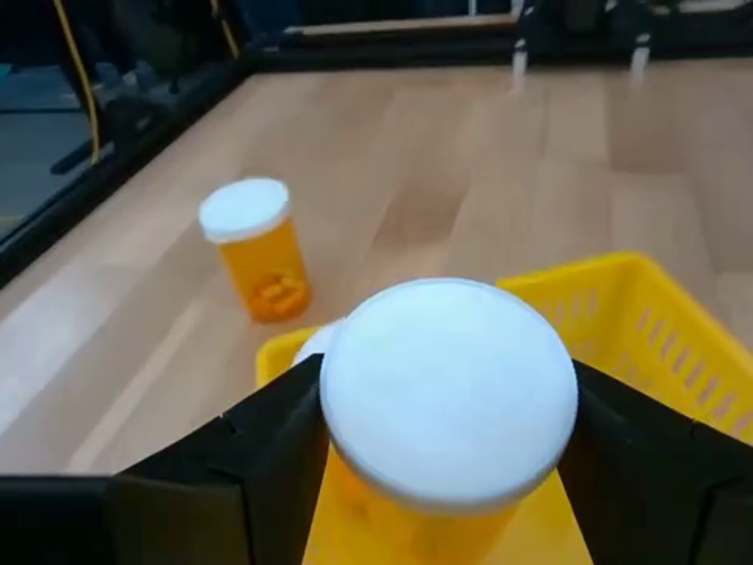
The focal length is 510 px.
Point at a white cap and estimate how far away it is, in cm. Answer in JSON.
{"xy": [449, 374], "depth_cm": 8.0}
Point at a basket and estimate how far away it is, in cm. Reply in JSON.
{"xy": [637, 328], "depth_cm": 19.5}
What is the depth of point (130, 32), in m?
3.11
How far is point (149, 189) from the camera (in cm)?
41.1
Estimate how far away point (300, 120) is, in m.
0.47
